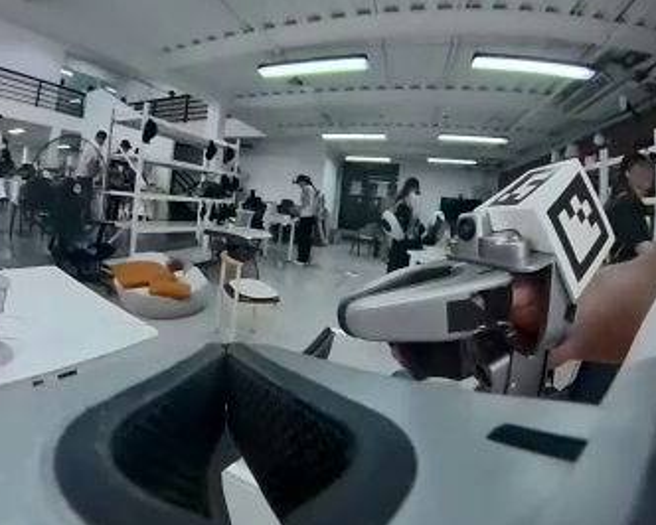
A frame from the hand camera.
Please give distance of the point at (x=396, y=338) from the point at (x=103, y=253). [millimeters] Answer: roughly 2936 millimeters
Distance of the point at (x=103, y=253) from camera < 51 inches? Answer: no
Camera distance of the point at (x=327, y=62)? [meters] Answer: roughly 2.626 meters
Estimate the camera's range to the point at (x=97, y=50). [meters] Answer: roughly 1.977 meters
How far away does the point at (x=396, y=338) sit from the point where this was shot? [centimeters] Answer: roughly 19.6 centimeters
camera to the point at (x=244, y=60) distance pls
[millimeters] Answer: roughly 3042 millimeters
